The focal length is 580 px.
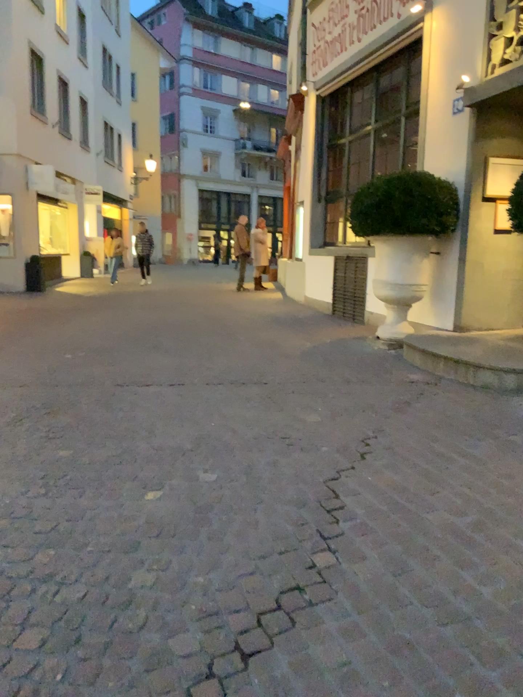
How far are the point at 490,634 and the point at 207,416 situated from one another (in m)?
2.49

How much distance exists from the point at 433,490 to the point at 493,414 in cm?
125

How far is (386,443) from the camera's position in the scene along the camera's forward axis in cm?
337

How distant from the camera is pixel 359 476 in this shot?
296 centimetres

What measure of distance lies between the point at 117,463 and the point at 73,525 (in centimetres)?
68

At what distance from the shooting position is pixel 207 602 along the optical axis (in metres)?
2.05

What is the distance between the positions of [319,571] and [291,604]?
0.21 meters

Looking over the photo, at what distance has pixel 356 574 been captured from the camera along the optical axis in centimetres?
215

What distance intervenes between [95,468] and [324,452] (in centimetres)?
129

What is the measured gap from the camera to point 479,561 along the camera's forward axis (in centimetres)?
218

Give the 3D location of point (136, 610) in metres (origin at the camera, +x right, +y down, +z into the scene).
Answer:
(-0.44, 0.94, 2.03)

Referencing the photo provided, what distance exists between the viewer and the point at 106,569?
2.29 m

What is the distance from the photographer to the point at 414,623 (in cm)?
187

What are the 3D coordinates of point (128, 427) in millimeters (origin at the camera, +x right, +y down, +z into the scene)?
(-885, 579, 3871)

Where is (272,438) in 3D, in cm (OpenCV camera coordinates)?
(7, 60, 356)

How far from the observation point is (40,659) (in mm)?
1815

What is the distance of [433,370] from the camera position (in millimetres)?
4793

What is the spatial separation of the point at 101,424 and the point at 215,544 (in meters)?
1.81
